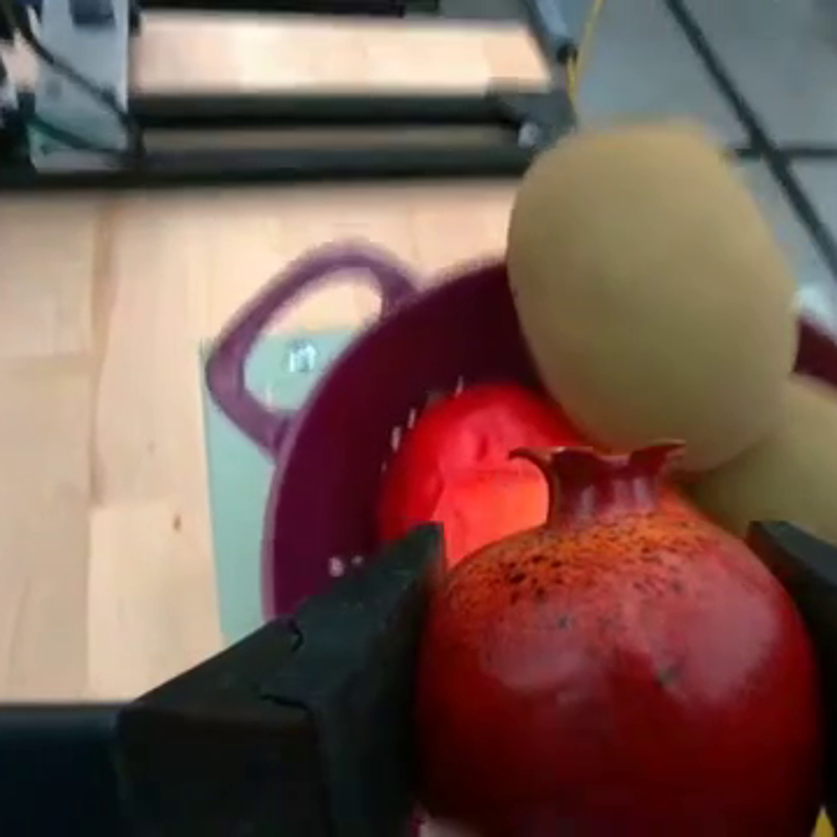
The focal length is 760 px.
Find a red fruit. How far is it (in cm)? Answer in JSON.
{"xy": [619, 687], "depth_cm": 7.4}
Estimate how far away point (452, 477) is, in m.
0.167
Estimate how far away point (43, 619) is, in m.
0.329
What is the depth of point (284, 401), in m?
0.241
